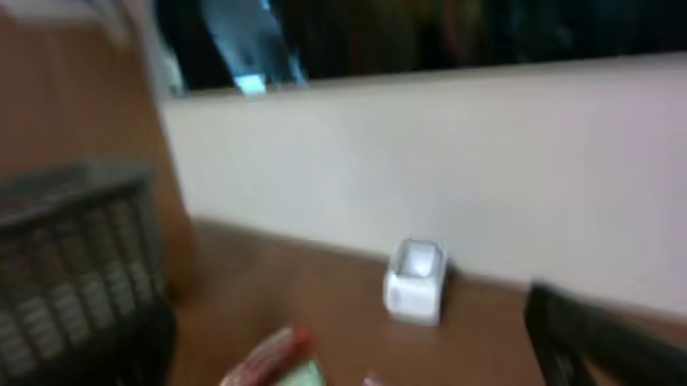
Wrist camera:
the spot at pixel (52,307) depth estimate ... 51.1 cm
depth reading for the spot at pixel (298,218) ... 87.6 cm
measured depth of the spot at pixel (669,21) ... 43.2 cm
